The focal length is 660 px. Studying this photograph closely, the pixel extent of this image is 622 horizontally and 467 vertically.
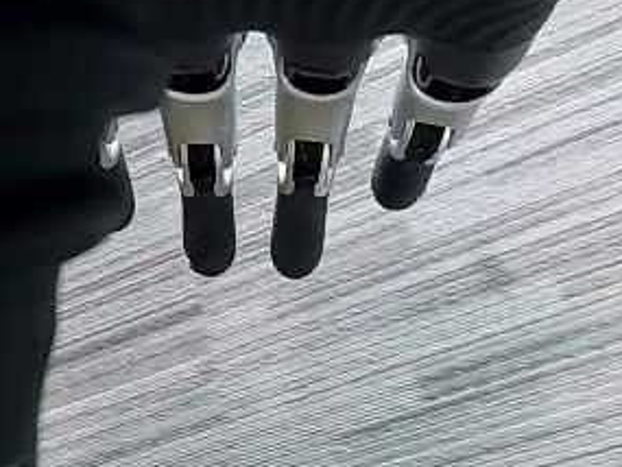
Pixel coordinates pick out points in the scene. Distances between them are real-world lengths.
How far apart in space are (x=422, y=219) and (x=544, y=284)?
4.68 inches

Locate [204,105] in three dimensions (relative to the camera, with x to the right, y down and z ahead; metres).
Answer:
(-0.020, -0.023, 0.126)

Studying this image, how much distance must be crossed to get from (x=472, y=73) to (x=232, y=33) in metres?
0.042

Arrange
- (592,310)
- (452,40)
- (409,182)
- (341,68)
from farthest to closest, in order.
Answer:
(592,310)
(409,182)
(341,68)
(452,40)

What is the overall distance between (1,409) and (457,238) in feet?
1.854

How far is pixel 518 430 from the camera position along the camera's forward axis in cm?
52.2

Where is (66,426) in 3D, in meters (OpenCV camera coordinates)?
(-0.242, 0.190, 0.621)

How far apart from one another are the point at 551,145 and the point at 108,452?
49.0cm

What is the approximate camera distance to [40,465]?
0.612 meters

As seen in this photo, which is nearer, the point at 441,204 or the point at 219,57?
the point at 219,57

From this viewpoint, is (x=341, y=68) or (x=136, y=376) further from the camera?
(x=136, y=376)

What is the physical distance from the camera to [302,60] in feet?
0.333

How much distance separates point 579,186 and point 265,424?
337 millimetres

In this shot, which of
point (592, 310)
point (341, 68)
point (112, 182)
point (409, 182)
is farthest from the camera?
point (592, 310)

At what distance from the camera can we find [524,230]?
1.914 ft

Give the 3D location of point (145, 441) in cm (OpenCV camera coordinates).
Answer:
(-15.6, 19.6, 59.5)

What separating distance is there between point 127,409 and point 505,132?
43.3cm

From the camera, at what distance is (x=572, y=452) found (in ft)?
1.659

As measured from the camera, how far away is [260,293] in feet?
2.045

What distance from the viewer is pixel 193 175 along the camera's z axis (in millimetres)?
147

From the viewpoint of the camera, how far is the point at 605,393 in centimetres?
51.7

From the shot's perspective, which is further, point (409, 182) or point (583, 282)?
point (583, 282)

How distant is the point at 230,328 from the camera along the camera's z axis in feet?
2.022
